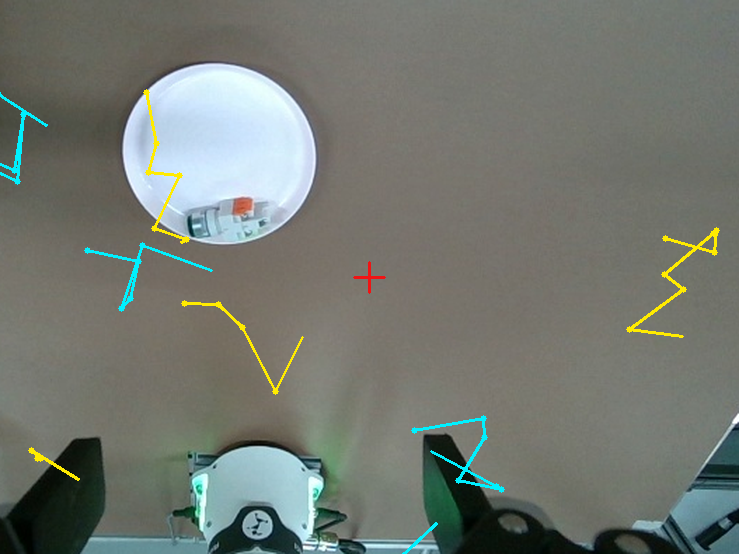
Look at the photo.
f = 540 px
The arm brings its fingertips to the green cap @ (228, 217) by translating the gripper 0.05 m left, 0.04 m up and 0.38 m forward.
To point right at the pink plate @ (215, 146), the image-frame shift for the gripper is up.
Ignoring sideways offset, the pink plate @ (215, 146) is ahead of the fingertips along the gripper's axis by 0.38 m.
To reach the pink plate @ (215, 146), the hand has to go left.
